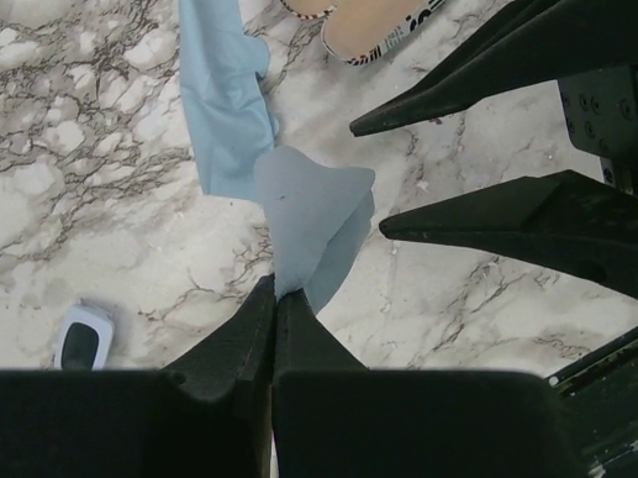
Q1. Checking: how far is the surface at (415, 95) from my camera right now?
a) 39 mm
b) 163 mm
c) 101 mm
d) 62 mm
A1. b

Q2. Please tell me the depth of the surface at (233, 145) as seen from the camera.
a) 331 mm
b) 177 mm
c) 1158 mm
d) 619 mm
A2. a

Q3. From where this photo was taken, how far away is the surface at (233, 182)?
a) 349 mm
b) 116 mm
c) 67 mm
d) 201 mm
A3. a

